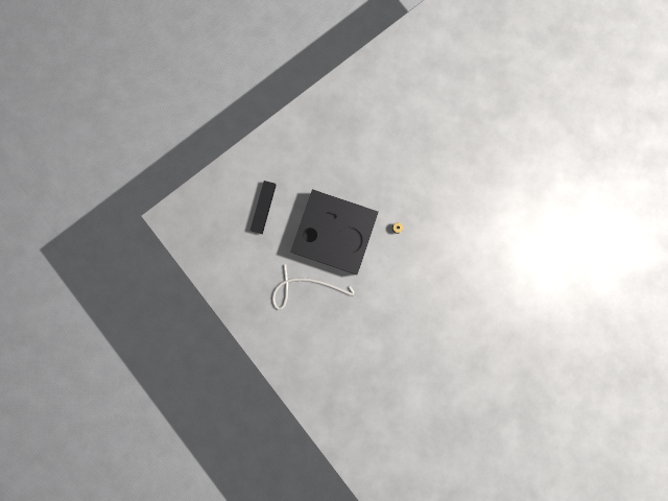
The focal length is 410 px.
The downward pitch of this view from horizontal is 87°.
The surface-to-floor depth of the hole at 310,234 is 3 centimeters.
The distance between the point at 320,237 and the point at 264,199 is 14 centimeters.
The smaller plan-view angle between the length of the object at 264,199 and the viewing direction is 13°.
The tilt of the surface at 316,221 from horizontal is 1°.
